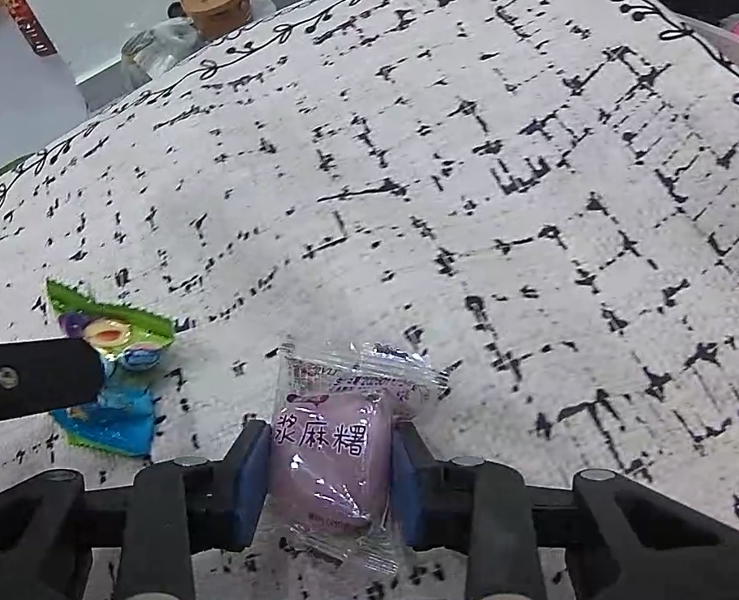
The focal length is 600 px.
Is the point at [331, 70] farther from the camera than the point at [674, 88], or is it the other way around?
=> point at [331, 70]
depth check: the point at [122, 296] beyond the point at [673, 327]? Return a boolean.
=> true
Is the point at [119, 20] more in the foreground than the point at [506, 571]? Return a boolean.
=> false
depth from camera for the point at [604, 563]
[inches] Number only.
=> 2.7
